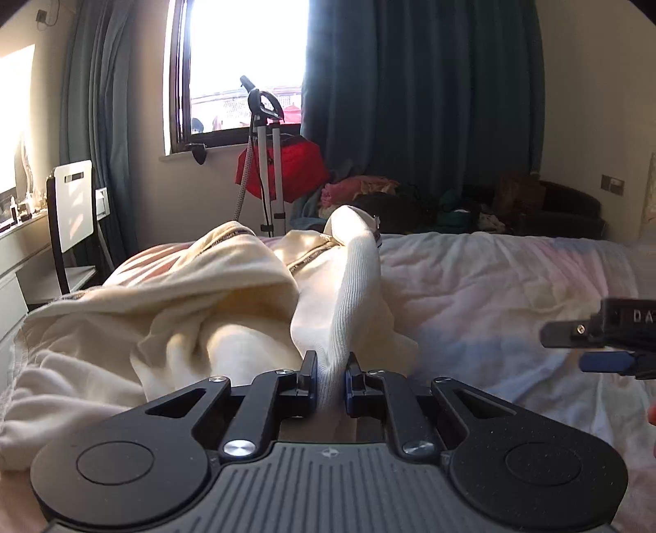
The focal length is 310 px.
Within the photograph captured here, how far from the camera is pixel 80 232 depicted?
991 mm

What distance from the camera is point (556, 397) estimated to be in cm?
26.2

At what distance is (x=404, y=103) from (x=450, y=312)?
1412mm

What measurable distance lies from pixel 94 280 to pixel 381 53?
185.1 centimetres

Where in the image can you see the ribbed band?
(352, 295)

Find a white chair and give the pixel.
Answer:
(73, 205)

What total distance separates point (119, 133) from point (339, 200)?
4.397ft

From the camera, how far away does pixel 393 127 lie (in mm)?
1442

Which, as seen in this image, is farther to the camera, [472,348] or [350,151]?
[350,151]

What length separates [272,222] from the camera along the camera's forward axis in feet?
4.076

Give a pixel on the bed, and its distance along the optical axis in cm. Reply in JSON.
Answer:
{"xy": [513, 279], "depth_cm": 50.6}

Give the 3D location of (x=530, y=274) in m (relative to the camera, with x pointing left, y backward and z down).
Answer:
(-0.398, -0.518, -0.022)

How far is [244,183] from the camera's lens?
1136 mm

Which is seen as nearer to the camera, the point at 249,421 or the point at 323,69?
the point at 249,421

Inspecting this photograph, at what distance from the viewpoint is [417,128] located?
145.8 cm

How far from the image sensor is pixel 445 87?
1358 mm

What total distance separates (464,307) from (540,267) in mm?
279

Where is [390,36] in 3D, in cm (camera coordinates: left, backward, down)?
(-31.4, -120.8, -132.9)

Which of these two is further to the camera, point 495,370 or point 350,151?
point 350,151

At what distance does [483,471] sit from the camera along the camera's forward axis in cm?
4.8

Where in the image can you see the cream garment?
(213, 295)

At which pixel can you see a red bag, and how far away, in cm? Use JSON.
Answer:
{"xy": [295, 172], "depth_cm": 123.7}
